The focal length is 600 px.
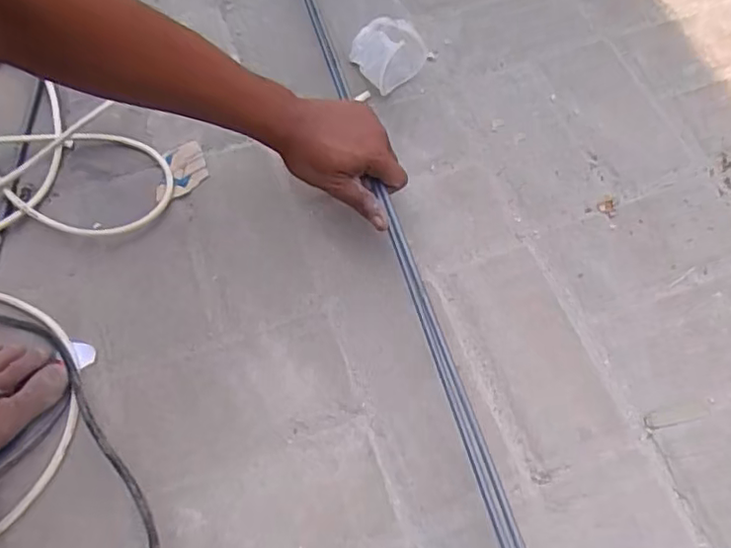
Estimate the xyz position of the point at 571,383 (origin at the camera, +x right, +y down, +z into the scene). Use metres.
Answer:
(0.188, 0.100, 0.544)

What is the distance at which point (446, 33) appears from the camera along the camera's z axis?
718 mm

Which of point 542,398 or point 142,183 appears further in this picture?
point 142,183

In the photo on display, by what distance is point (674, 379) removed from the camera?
1.770 ft

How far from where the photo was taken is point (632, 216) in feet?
2.002

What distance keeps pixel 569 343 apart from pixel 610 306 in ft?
0.190

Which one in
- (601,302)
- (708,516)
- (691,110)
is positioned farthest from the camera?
(691,110)

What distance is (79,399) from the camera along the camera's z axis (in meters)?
0.536

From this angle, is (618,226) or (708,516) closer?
(708,516)

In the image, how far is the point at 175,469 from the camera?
52.8cm

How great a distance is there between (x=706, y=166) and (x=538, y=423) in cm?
33.9

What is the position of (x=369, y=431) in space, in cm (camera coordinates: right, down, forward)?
(0.4, 13.9, 53.7)

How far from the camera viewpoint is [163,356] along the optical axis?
0.571 m

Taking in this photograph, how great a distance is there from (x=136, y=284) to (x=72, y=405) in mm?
124

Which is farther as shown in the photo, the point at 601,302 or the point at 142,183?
the point at 142,183

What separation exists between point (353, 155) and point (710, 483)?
415 millimetres

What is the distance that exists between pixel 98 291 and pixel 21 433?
5.64 inches

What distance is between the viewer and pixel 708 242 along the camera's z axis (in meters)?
0.592

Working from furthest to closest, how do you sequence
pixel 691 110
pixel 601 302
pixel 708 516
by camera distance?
pixel 691 110 → pixel 601 302 → pixel 708 516

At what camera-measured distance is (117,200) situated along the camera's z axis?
2.126 ft

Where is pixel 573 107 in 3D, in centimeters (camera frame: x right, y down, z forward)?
(23.1, -18.5, 64.7)

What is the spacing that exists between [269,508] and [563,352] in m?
0.295

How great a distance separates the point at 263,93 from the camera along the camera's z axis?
515 mm
